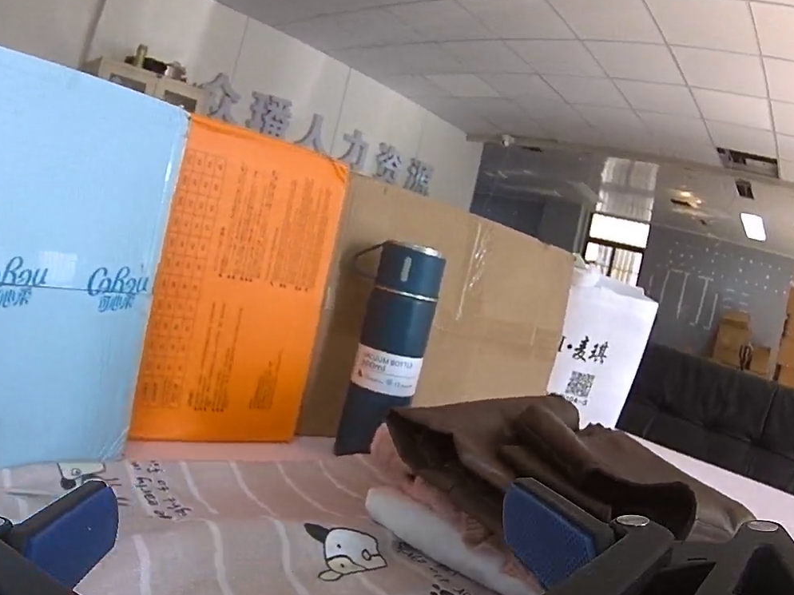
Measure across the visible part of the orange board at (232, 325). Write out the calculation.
Actual size ~ 28.6 cm
Edges: (208, 440), (272, 138)
Size in the image = sqrt((272 - 208)**2 + (440 - 138)**2) = 309 px
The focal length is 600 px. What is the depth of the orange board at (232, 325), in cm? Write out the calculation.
Depth = focal length * actual size / size in the image = 600 * 28.6 / 309 = 55.5 cm
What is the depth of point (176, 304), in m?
0.508
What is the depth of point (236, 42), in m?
4.128
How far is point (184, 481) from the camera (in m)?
0.438
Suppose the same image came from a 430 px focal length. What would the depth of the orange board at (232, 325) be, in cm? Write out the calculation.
Depth = focal length * actual size / size in the image = 430 * 28.6 / 309 = 39.8 cm
